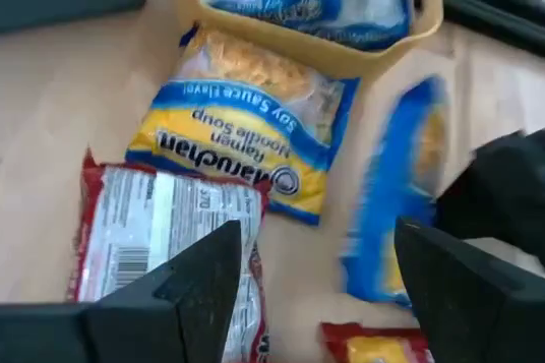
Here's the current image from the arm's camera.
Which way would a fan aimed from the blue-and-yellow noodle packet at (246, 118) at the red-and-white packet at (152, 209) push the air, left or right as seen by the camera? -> Left.
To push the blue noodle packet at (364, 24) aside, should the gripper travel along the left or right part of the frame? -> Right.
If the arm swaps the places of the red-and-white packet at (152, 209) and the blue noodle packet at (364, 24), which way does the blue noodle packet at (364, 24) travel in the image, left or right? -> Left.
